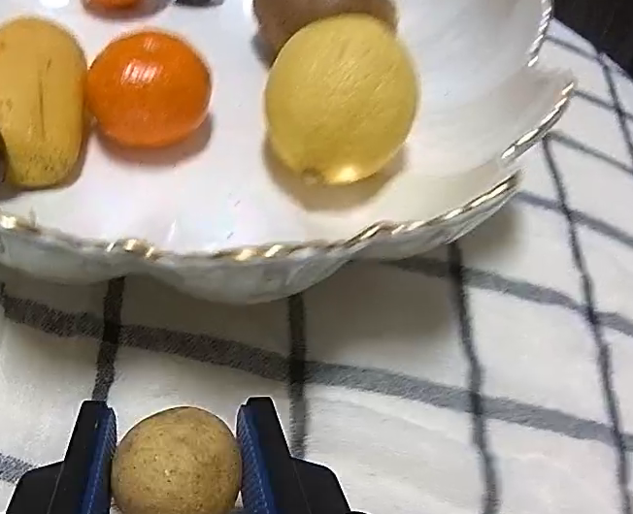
1. I need the actual distance from the mango located at [25, 101] to the small tan round fruit located at [178, 486], not the on-screen one.
A) 2 in
B) 3 in
C) 10 in
D) 6 in
D) 6 in
2. is the lemon located at [340, 112] closer than 5 in to the camera
A) Yes
B) No
B) No
3. Estimate depth: the point at [607, 83].
A) 13 in
B) 23 in
A) 13 in
4. Find the depth of the white scalloped bowl located at [507, 30].
A) 18 in
B) 9 in
B) 9 in
5. I'd like to know the distance between the lemon located at [340, 112] and the white scalloped bowl located at [507, 30]. Round it.
4 in
6. Is the gap between the camera and the point at [330, 91] smaller than 13 in?
A) Yes
B) No
A) Yes
